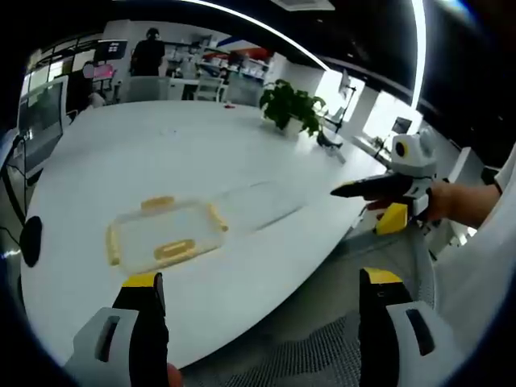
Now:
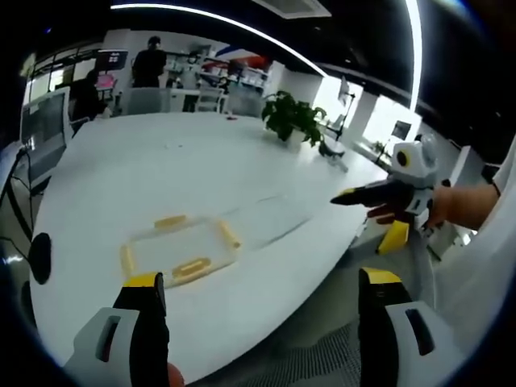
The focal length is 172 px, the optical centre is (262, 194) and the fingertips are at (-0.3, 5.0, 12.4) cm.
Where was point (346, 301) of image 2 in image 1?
[339, 293]
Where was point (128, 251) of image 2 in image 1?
[112, 231]
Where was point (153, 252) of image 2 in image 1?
[138, 234]
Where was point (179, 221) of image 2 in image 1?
[166, 203]
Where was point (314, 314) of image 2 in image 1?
[305, 305]
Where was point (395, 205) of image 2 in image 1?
[393, 193]
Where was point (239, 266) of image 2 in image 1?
[228, 250]
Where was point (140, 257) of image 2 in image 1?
[124, 238]
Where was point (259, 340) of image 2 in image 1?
[246, 329]
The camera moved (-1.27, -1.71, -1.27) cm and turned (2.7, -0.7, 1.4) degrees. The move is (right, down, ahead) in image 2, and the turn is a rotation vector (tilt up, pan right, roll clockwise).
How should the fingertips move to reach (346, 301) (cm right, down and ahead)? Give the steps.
In image 1: (339, 293)
Lens distortion: too large to triangulate
Depth ≈ 24.1 cm
Right of the camera ≈ 15.4 cm
Down from the camera ≈ 19.8 cm
From the fingertips = (right, down, depth) - fingertips = (15.4, 19.8, 24.1) - (-0.3, 5.0, 12.4) = (15.7, 14.8, 11.7) cm
Is that point where the fingertips would close? no
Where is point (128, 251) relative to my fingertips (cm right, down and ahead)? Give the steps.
In image 1: (112, 231)
Lens distortion: too large to triangulate
Depth ≈ 20.4 cm
Right of the camera ≈ -21.8 cm
Down from the camera ≈ 9.4 cm
From the fingertips = (right, down, depth) - fingertips = (-21.8, 9.4, 20.4) - (-0.3, 5.0, 12.4) = (-21.5, 4.4, 8.0) cm
Is that point where the fingertips would close? no
